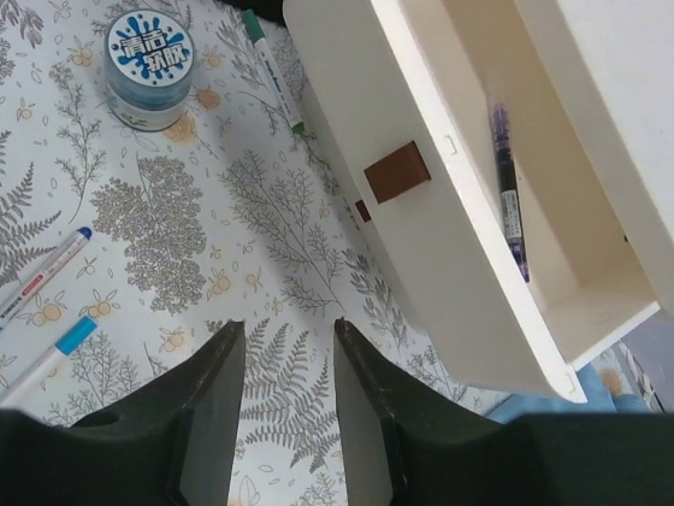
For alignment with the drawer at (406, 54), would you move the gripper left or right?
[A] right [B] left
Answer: A
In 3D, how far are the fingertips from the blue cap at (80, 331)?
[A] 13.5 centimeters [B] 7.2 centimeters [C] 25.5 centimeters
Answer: C
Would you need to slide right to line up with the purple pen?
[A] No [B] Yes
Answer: B
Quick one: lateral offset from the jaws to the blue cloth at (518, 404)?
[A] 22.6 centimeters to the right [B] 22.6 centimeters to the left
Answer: A
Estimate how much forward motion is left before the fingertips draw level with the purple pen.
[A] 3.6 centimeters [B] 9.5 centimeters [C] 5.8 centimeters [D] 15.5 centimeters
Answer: D
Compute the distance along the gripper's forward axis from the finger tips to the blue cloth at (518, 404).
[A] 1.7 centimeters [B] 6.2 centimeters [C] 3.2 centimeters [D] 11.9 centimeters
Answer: D
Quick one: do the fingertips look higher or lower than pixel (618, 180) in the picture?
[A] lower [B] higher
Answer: A
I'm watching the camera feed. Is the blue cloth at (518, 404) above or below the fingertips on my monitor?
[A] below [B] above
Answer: A
